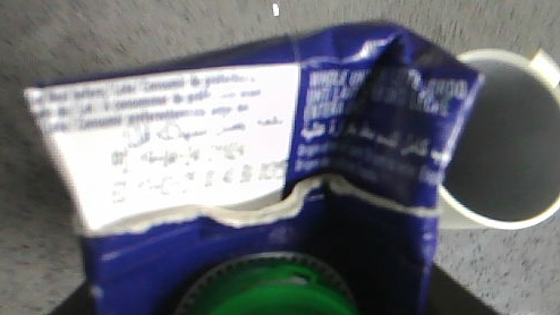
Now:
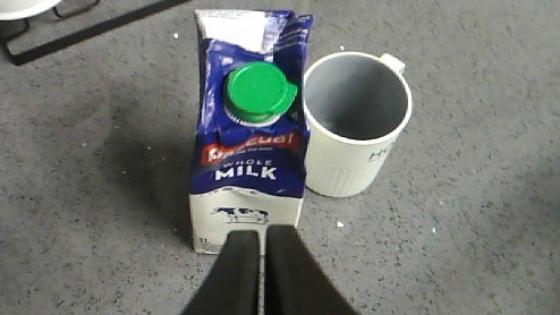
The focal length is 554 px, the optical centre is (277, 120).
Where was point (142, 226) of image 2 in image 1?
hidden
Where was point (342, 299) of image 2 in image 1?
on the gripper
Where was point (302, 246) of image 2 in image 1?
on the gripper
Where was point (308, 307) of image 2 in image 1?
on the gripper
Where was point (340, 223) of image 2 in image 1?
hidden
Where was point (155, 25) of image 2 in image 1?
out of view
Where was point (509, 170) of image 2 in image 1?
out of view
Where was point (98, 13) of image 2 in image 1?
out of view
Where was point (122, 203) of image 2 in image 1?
hidden
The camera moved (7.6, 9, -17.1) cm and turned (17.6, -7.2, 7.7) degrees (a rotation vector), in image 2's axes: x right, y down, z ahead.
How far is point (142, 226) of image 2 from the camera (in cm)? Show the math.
In image 1: hidden, so can't triangulate
Depth by eye ≈ 44.4 cm
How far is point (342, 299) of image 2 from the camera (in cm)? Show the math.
In image 1: it moves with the camera, so can't triangulate
Depth by eye ≈ 8.4 cm
